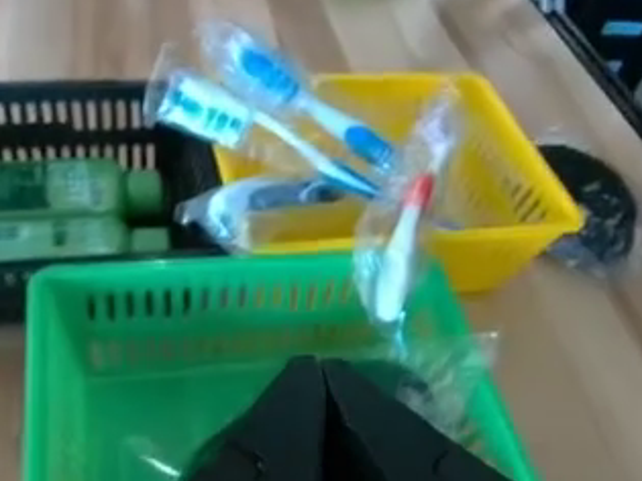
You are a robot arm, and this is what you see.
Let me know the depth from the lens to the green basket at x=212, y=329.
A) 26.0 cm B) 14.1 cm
A

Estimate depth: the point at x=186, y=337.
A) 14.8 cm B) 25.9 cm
B

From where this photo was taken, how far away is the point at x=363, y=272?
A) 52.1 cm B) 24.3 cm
B

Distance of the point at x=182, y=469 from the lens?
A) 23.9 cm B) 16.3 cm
A

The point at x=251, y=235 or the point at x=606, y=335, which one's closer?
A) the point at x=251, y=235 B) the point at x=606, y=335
A

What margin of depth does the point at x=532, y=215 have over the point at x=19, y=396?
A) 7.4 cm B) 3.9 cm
A

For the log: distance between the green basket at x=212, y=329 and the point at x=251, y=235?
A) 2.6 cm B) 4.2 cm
B

